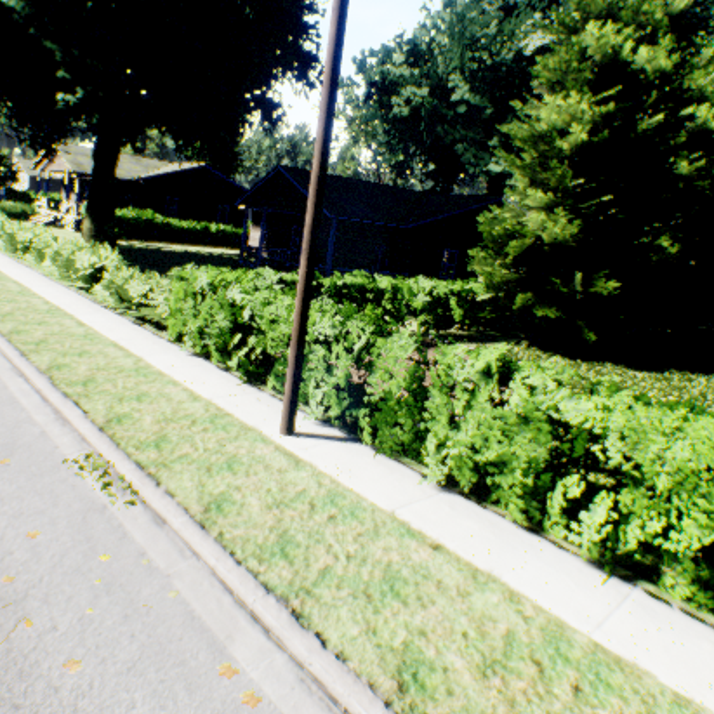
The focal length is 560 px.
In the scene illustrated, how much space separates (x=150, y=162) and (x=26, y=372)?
4353 centimetres

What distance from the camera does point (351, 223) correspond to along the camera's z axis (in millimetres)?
32453

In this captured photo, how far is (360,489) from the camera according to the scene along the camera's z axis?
22.6 ft

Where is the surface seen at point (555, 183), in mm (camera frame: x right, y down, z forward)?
(6046, -5384, 16869)

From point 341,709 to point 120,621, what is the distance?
5.85ft

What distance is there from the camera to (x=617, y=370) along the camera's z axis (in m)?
16.7

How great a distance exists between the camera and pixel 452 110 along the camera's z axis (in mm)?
37568

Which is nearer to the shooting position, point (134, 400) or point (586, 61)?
point (134, 400)

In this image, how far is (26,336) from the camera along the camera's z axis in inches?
438

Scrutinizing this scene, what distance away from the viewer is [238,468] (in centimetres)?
690

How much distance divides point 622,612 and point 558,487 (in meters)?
1.29

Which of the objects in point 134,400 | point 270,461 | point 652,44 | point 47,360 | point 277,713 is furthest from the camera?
point 652,44

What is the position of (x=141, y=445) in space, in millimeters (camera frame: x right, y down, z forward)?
(-2748, 1096, 7090)

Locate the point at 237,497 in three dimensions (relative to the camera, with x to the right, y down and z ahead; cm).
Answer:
(-133, 151, 621)

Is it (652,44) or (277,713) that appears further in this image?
(652,44)

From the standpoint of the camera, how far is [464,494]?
717 cm

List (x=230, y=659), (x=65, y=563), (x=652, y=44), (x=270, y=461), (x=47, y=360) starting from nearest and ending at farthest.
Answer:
(x=230, y=659) < (x=65, y=563) < (x=270, y=461) < (x=47, y=360) < (x=652, y=44)

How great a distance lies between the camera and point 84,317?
13533 mm

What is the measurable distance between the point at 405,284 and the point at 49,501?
1232cm

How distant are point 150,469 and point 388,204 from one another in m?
24.5

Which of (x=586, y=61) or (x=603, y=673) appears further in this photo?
(x=586, y=61)

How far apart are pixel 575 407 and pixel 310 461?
333 centimetres

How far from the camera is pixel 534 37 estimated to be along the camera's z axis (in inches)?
1198
